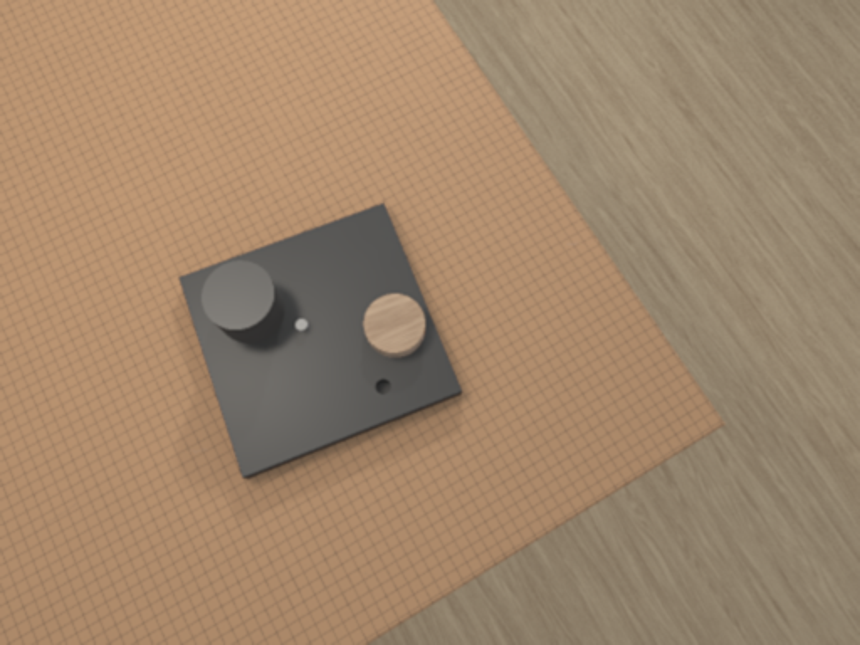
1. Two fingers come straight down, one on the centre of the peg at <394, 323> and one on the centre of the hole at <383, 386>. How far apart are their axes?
4.5 cm
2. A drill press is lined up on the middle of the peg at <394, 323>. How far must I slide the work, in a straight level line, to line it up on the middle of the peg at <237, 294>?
10.9 cm
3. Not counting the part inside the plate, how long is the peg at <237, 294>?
3.9 cm
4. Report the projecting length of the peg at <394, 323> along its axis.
1.4 cm
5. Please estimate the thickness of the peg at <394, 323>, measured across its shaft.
4.4 cm
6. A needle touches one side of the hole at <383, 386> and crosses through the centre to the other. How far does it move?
1.1 cm
